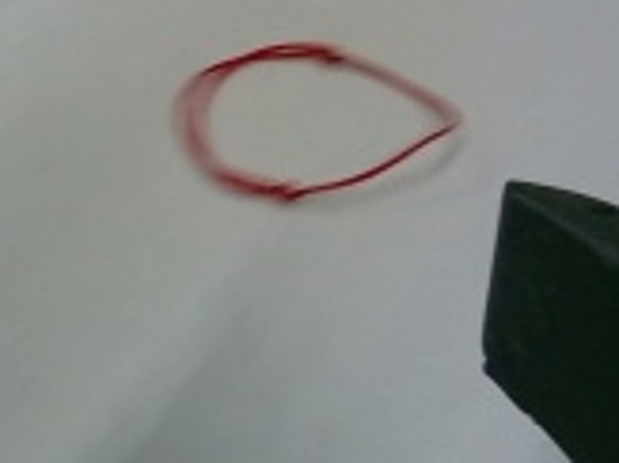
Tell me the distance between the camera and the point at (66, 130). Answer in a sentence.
The point at (66, 130) sits about 20.0 centimeters away.
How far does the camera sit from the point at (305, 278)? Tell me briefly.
About 18.7 centimeters.
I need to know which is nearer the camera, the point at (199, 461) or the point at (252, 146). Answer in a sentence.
The closer one is the point at (199, 461).
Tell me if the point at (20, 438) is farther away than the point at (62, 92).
nope
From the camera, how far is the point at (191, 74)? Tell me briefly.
Estimated at 21.6 centimeters.
